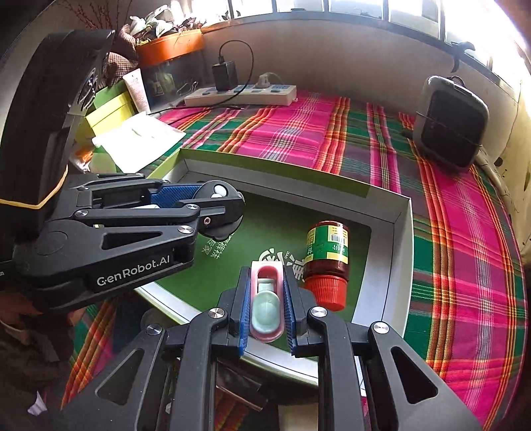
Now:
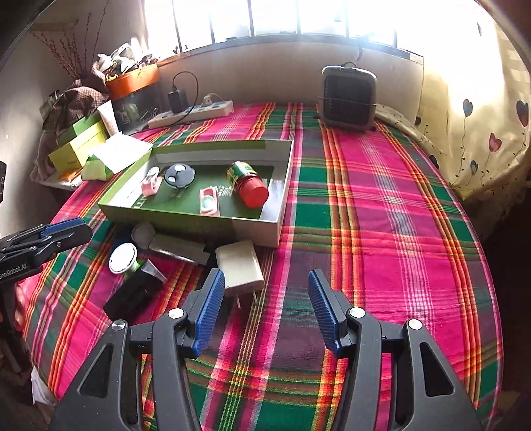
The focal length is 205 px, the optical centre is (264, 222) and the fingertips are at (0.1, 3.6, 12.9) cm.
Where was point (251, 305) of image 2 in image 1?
out of view
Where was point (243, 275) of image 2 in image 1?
out of view
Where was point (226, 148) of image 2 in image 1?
[298, 177]
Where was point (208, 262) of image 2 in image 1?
[264, 408]
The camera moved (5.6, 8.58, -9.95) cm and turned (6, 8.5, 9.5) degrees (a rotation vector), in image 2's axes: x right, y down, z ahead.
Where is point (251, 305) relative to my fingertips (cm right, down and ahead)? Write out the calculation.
Same point in image 1: out of view, so can't triangulate
Depth by eye ≈ 15.2 cm
Right of the camera ≈ -1.0 cm
Down from the camera ≈ 6.6 cm
From the fingertips = (right, down, depth) - fingertips = (-1.0, 6.6, 15.2) - (0.1, 3.6, 12.9) = (-1.1, 3.0, 2.3) cm
Would the fingertips close on that exact spot? no
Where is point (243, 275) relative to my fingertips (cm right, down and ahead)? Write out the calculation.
Same point in image 1: out of view, so can't triangulate
Depth by eye ≈ 15.0 cm
Right of the camera = (x - centre x) · depth / focal length = (243 - 264) · 15.0 / 205 = -1.5 cm
Down from the camera = (y - centre y) · depth / focal length = (275 - 222) · 15.0 / 205 = 3.9 cm
From the fingertips = (right, down, depth) - fingertips = (-1.5, 3.9, 15.0) - (0.1, 3.6, 12.9) = (-1.6, 0.3, 2.1) cm
Would the fingertips close on that exact spot? no
